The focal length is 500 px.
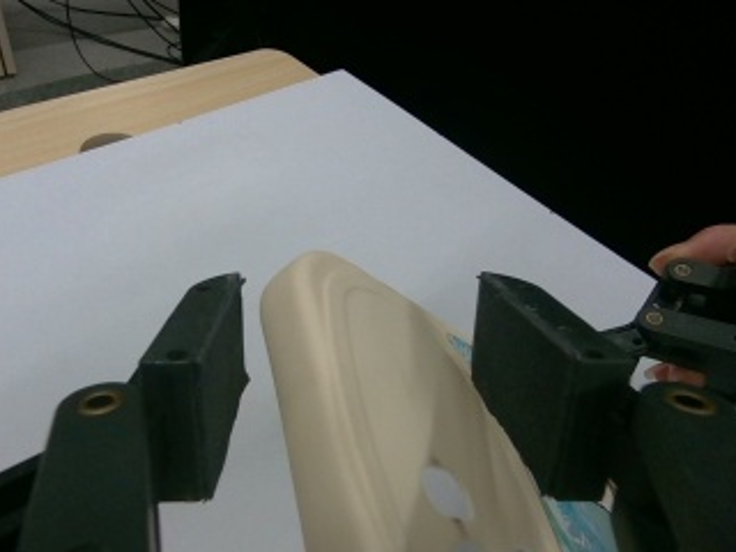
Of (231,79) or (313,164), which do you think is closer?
(313,164)

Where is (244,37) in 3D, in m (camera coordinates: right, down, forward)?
(-0.325, -0.627, 1.283)

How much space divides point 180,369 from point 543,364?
0.184 feet

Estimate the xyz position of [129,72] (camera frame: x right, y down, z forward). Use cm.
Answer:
(-76.2, -65.3, 152.3)

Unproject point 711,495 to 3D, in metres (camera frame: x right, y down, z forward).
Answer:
(0.035, 0.022, 0.054)

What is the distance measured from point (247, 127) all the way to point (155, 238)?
14.3cm

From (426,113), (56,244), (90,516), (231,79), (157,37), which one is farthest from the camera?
(157,37)

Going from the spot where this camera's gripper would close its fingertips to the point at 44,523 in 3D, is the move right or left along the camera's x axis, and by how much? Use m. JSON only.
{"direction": "left", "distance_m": 0.029}

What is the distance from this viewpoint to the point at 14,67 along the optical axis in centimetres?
136.0

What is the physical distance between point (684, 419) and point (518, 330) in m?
0.030

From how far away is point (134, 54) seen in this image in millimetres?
1600

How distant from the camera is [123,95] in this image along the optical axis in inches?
16.43

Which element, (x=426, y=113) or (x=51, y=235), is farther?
(x=426, y=113)

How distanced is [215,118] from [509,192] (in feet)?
0.833

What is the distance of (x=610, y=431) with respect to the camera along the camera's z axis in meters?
0.076

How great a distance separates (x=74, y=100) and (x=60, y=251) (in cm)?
19.3

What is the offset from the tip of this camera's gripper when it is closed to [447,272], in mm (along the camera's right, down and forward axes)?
(56, -10, 242)

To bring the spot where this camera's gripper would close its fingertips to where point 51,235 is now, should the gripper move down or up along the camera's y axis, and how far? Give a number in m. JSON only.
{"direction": "up", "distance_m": 0.032}

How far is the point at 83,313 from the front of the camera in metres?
0.254

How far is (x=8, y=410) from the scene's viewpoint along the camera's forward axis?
211mm

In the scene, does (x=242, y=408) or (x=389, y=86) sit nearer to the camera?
(x=242, y=408)

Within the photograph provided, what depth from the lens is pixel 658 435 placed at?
64 mm

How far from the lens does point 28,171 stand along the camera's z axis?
30.6cm

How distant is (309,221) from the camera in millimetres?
350

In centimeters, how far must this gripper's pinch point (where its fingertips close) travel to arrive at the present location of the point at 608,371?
5.4

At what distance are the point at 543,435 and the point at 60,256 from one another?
283mm

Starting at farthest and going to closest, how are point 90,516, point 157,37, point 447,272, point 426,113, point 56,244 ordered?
point 157,37 → point 426,113 → point 447,272 → point 56,244 → point 90,516
